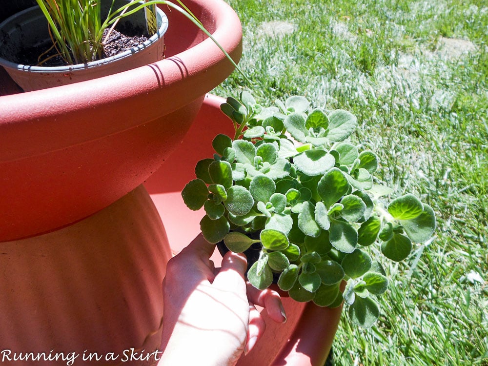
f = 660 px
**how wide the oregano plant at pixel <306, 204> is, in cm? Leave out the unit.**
21.9

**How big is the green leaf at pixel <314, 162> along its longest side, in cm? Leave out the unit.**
4.0

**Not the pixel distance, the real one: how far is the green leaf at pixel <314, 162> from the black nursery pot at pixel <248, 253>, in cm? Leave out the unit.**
13.7

